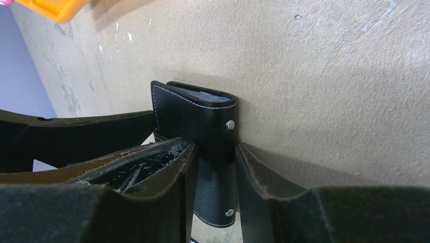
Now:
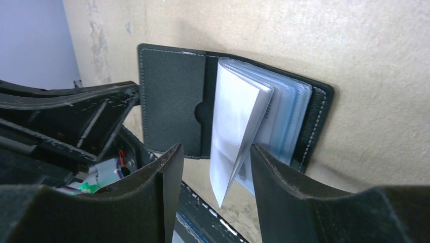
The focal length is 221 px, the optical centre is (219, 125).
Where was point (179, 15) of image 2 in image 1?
[125, 68]
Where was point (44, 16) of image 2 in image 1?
[22, 88]
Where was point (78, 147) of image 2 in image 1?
hidden
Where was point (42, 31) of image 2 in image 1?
[22, 102]
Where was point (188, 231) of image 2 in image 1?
out of view
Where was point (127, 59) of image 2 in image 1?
[97, 114]
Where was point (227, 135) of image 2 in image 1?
hidden
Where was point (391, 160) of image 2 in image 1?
[318, 166]
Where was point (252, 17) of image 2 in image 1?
[177, 60]
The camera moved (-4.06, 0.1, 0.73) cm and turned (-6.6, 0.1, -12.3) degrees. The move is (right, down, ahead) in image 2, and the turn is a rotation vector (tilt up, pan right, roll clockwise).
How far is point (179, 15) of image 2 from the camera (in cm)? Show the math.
Match in image 1: (125, 68)
Lens distortion: small
Without the rotation = (125, 68) rotated by (6.6, -0.1, 12.3) degrees = (138, 20)
Parallax in x = 138 − 179 = -41 px
Pixels from centre = 138 − 219 = -81 px
Depth = (focal length × move right − pixels from centre × move ahead) / parallax = (221 × (-4.06) − (-81) × 0.73) / (-41) = (-897.26 − (-59.13)) / (-41) = -838.13 / (-41) = 20.4 cm
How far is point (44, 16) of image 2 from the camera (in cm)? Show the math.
Match in image 1: (22, 88)
Lens distortion: small
Without the rotation = (22, 88) rotated by (6.6, -0.1, 12.3) degrees = (29, 18)
Parallax in x = 29 − 44 = -15 px
Pixels from centre = 29 − 219 = -190 px
Depth = (focal length × move right − pixels from centre × move ahead) / parallax = (221 × (-4.06) − (-190) × 0.73) / (-15) = (-897.26 − (-138.7)) / (-15) = -758.56 / (-15) = 50.6 cm
